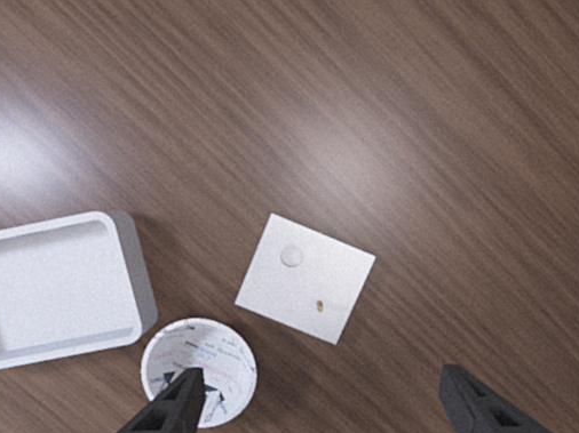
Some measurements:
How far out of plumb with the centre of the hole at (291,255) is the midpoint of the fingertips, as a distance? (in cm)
4

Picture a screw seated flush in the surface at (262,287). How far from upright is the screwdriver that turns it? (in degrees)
0

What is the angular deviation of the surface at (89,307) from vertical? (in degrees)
90

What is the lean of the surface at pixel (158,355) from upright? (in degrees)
26

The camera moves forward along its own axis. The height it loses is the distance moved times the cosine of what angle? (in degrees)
3

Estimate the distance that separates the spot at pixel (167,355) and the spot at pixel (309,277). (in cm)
11

